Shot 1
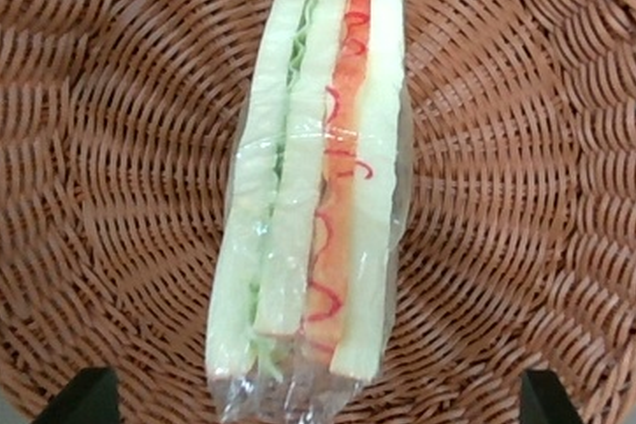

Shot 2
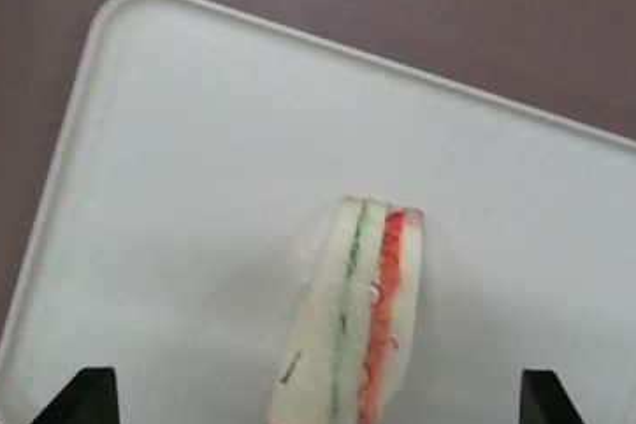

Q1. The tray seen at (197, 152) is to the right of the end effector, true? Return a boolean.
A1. false

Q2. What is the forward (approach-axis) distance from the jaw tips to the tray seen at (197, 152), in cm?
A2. around 22.6 cm

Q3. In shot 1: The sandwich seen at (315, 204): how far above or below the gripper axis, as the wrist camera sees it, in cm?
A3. up 3.4 cm

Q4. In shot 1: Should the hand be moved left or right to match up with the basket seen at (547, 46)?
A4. right

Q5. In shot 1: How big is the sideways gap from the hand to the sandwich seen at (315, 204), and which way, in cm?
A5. left 0.5 cm

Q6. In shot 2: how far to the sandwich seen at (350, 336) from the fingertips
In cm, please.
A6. around 20.7 cm

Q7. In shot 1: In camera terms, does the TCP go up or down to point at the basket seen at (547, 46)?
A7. up

